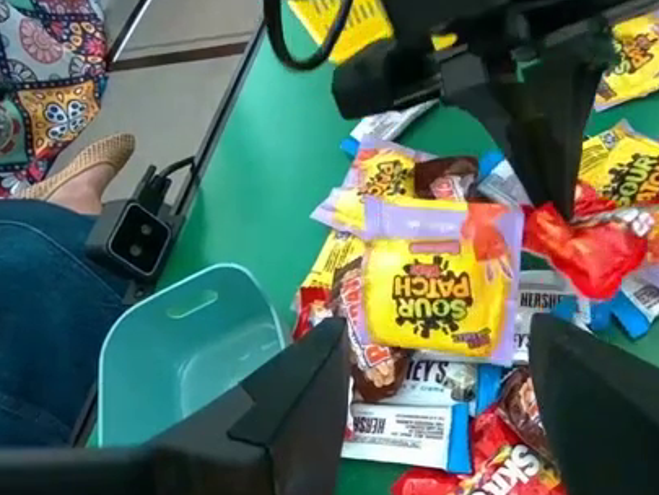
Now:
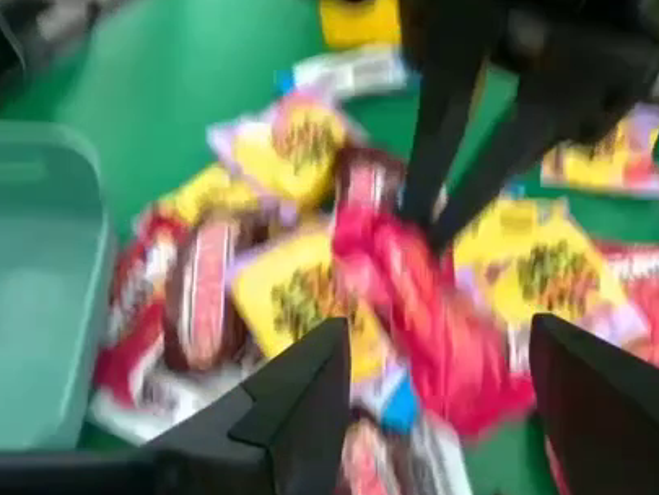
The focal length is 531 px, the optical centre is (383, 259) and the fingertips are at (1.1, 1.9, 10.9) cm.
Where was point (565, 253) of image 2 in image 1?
[642, 163]
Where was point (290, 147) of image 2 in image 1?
[375, 191]
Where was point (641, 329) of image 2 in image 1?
out of view
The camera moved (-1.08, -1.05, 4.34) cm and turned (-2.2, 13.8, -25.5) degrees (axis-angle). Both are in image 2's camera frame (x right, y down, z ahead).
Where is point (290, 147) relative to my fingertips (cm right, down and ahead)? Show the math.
In image 1: (375, 191)
Lens distortion: small
Corrected for the turn = (375, 191) rotated by (2.2, -13.8, 25.5) degrees = (284, 143)
Parallax in x = 284 - 290 = -6 px, too small to triangulate
Estimated depth: about 30.0 cm
Right of the camera = (x - centre x) * depth / focal length = (290 - 383) * 30.0 / 531 = -5.3 cm
Down from the camera = (y - centre y) * depth / focal length = (147 - 259) * 30.0 / 531 = -6.3 cm
From the fingertips = (right, down, depth) - fingertips = (-5.3, -6.3, 30.0) - (1.1, 1.9, 10.9) = (-6.4, -8.2, 19.1) cm
Would the fingertips close on that exact spot? no
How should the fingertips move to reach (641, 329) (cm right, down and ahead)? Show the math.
In image 1: out of view, so can't triangulate
Estimated depth: about 25.3 cm
Right of the camera = (x - centre x) * depth / focal length = (641 - 383) * 25.3 / 531 = 12.3 cm
Down from the camera = (y - centre y) * depth / focal length = (329 - 259) * 25.3 / 531 = 3.3 cm
From the fingertips = (right, down, depth) - fingertips = (12.3, 3.3, 25.3) - (1.1, 1.9, 10.9) = (11.2, 1.4, 14.4) cm
Would the fingertips close on that exact spot? no
